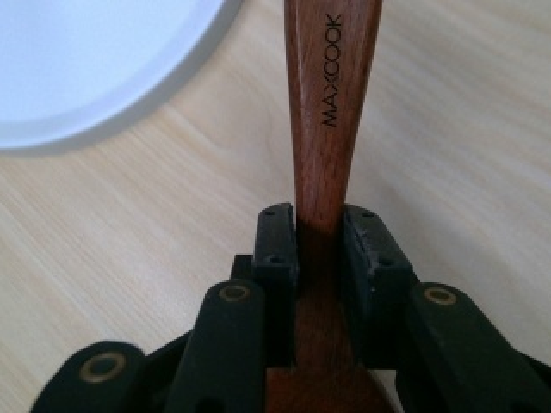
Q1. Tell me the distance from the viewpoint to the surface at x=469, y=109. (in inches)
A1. 5.7 in

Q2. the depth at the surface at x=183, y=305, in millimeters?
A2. 153 mm

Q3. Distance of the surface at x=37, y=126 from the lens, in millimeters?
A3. 164 mm

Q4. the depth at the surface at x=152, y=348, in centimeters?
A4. 15.2 cm

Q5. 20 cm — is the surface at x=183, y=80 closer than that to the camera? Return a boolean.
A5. true

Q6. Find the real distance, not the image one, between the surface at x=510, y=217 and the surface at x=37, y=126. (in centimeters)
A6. 19.8 cm

